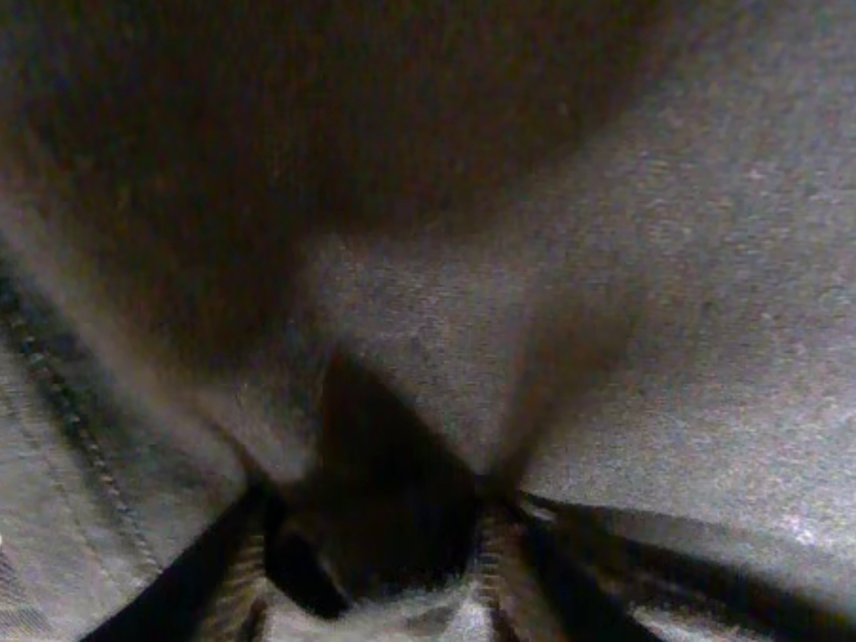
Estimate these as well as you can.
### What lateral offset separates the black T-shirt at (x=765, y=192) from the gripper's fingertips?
Right by 36 millimeters.

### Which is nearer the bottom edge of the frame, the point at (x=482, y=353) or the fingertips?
The fingertips.

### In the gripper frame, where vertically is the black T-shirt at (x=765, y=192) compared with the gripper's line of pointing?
Up by 57 millimeters.

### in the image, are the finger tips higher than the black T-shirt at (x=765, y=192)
No.

